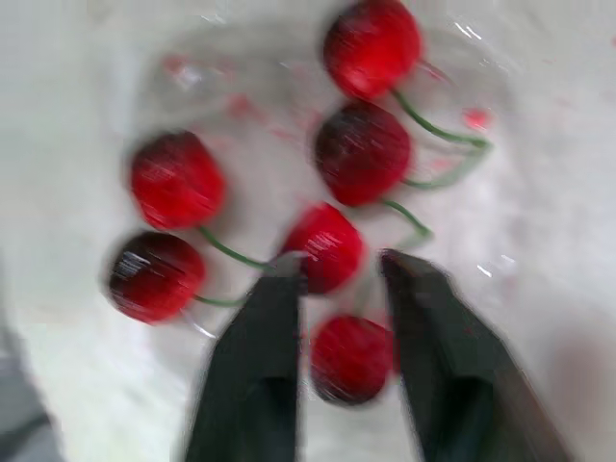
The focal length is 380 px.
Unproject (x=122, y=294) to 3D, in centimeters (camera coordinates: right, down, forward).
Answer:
(-6.2, 2.1, 12.5)

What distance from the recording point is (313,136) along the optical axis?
0.122 meters

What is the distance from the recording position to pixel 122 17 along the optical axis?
0.120m

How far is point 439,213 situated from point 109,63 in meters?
0.120

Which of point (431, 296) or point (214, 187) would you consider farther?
point (214, 187)

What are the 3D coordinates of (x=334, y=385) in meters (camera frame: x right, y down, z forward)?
(0.008, 0.050, 0.121)

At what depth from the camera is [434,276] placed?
0.081m

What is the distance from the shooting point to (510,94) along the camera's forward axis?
0.395 feet

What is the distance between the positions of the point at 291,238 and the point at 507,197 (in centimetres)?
7.4

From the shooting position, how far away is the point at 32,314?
0.145 meters

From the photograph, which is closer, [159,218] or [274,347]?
[274,347]

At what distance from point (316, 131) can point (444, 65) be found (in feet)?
0.149

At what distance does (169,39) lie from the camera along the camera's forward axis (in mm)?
121

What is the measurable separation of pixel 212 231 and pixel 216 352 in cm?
7.1

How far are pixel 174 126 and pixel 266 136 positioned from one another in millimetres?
31

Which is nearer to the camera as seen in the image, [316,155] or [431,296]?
[431,296]

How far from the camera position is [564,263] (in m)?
0.127

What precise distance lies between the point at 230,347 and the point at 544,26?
0.130 m

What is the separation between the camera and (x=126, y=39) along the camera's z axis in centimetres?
12.2

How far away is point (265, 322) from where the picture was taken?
0.233 ft

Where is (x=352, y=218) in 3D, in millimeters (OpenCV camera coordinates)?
(15, -4, 128)
